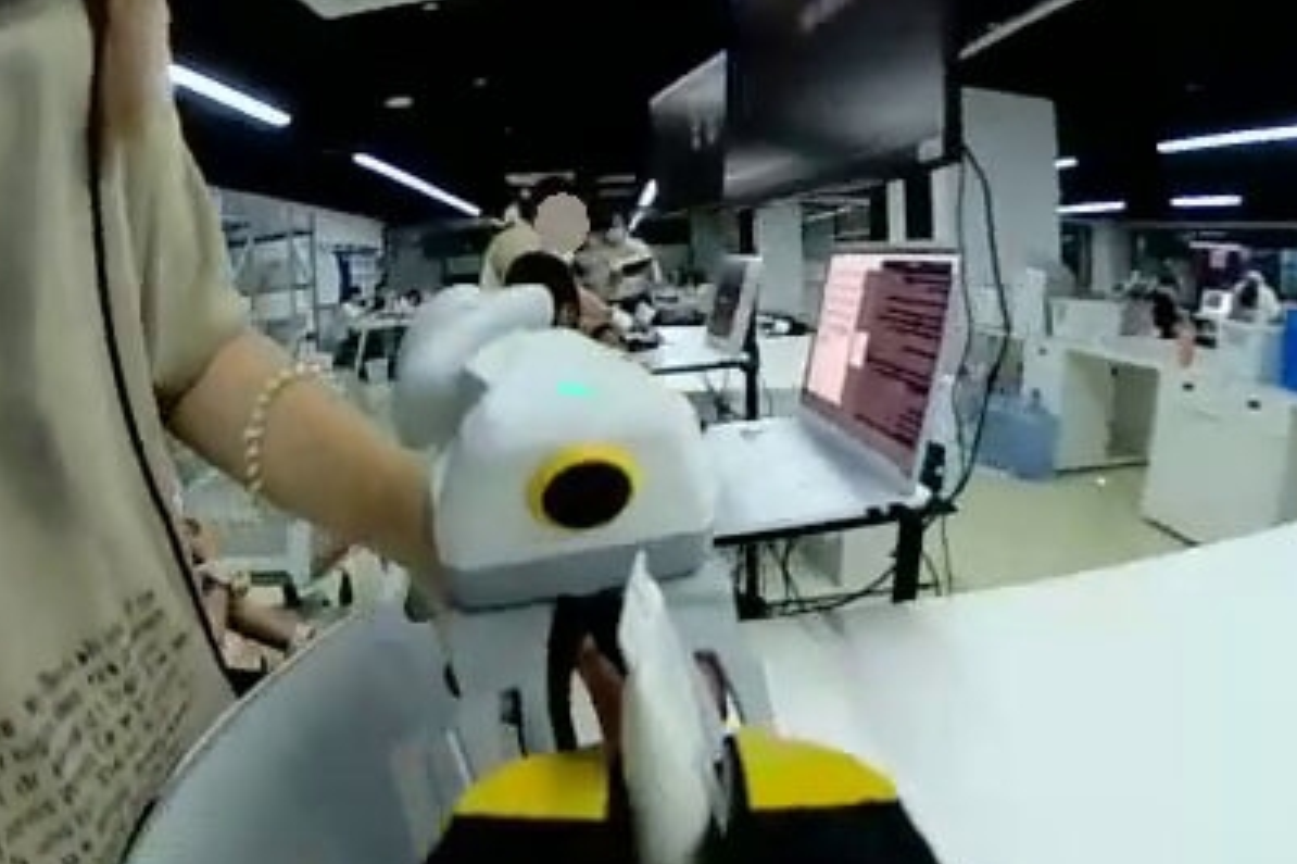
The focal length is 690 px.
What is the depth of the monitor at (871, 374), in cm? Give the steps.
Real size ~ 21.1 cm
Opposite edges: (857, 441), (899, 254)
Apparent size = sqrt((899 - 857)**2 + (441 - 254)**2) = 192 px
Distance from the camera = focal length * real size / apparent size = 690 * 21.1 / 192 = 75.8 cm
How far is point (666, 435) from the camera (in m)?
0.16
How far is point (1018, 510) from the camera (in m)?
2.89
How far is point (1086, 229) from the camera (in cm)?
473.0
